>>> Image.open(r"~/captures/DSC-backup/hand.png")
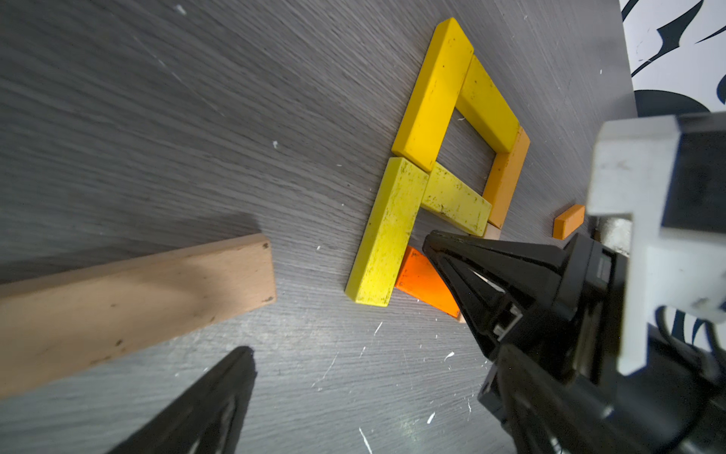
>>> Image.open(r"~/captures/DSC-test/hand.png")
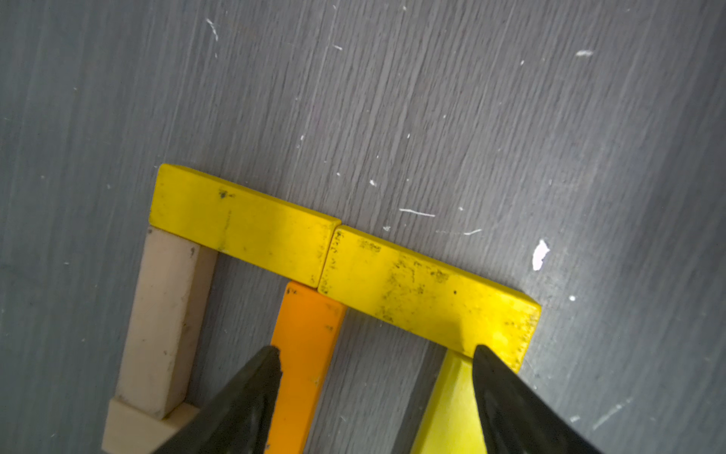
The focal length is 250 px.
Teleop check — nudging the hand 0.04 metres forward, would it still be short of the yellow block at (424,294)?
no

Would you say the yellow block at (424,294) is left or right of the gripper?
right

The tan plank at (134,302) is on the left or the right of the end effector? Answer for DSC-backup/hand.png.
left

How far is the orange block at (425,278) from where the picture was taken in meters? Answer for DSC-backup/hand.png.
about 0.19 metres

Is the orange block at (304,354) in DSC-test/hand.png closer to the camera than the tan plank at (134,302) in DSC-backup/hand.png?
no

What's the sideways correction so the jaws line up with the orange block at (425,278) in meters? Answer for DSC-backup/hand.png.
0.04 metres to the right

